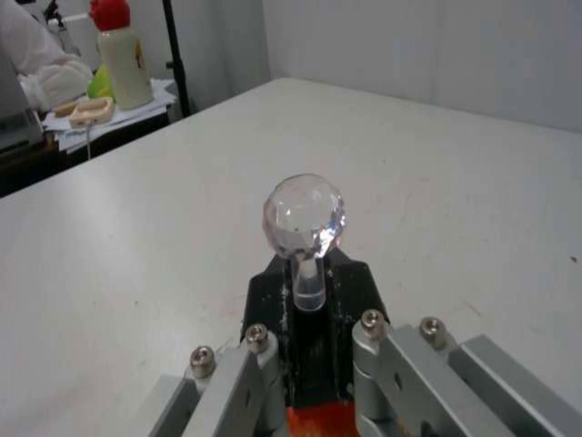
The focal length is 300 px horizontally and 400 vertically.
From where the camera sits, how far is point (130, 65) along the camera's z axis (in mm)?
698

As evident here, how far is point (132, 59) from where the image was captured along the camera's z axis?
2.319 feet
